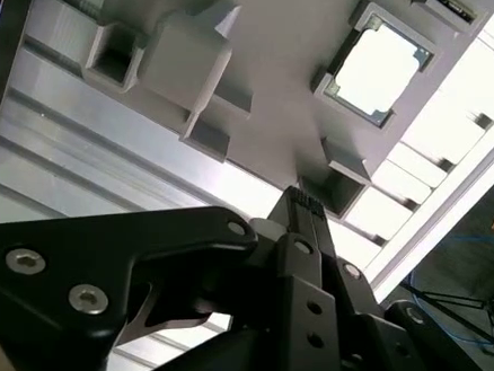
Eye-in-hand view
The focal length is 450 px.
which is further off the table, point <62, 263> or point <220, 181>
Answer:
point <62, 263>
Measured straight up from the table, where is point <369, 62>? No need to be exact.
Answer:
0.02 m
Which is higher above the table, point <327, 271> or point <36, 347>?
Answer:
point <36, 347>
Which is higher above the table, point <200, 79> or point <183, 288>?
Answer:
point <183, 288>
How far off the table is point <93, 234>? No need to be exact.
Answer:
0.25 m
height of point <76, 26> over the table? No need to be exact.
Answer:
0.00 m
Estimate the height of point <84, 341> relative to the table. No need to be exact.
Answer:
0.27 m
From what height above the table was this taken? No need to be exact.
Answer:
0.32 m
